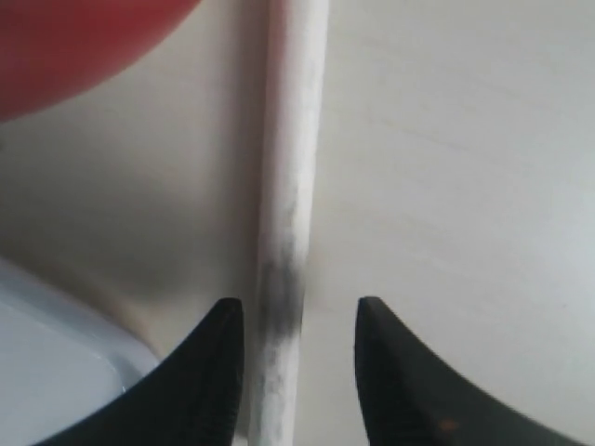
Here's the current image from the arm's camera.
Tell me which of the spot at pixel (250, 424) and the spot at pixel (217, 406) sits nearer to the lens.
the spot at pixel (217, 406)
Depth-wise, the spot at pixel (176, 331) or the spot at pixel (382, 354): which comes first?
the spot at pixel (382, 354)
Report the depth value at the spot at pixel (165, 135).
124mm
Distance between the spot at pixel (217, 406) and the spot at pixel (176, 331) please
60mm
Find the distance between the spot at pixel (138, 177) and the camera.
128mm
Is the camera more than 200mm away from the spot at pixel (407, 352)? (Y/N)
N
